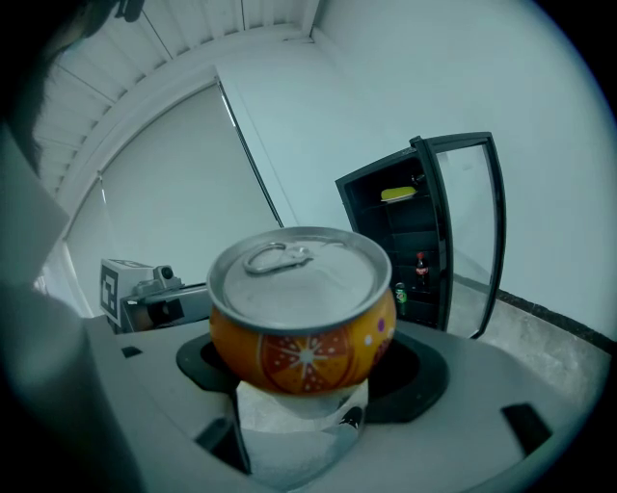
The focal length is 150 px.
Guess how far the surface at (339, 139) is from the lens.
Options: 58 cm | 92 cm
92 cm
The surface at (385, 246) — depth?
Options: 78 cm | 115 cm
78 cm
How far off is the surface at (256, 182) from whoever took this picture?
Options: 114 cm | 166 cm
114 cm
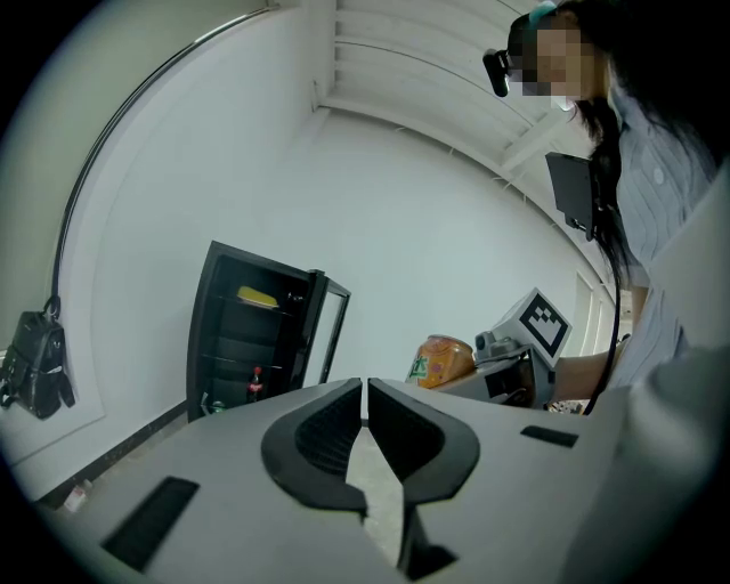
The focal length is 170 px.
Guess how far the surface at (299, 154) is from the lens.
Options: 45 cm | 28 cm | 115 cm | 72 cm
115 cm
The surface at (366, 306) — depth?
Options: 56 cm | 120 cm
120 cm
How far off is the surface at (358, 235) from whoever took this picture?
Options: 121 cm | 173 cm
121 cm
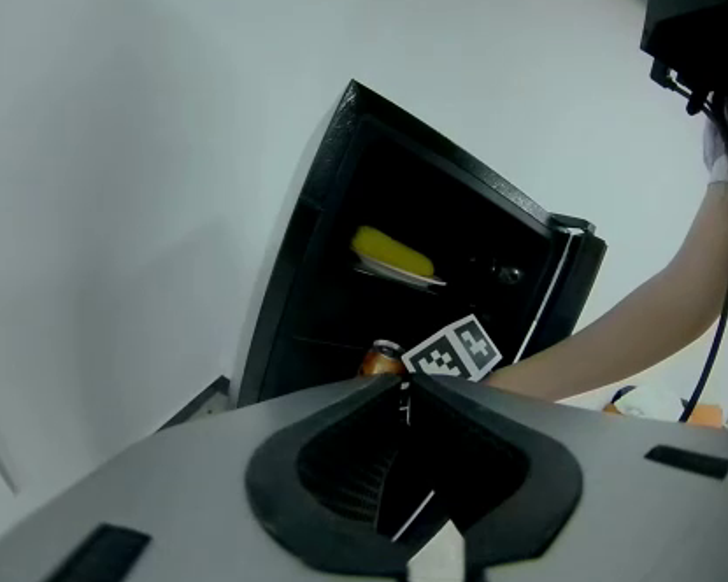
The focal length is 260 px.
Guess how far the surface at (435, 153) is from the lens.
Options: 15 cm | 22 cm
22 cm
The surface at (185, 383) — depth?
Options: 45 cm | 92 cm
92 cm
How far off is the surface at (221, 309) from whoever took this picture?
Options: 377 cm | 40 cm | 178 cm | 84 cm
84 cm
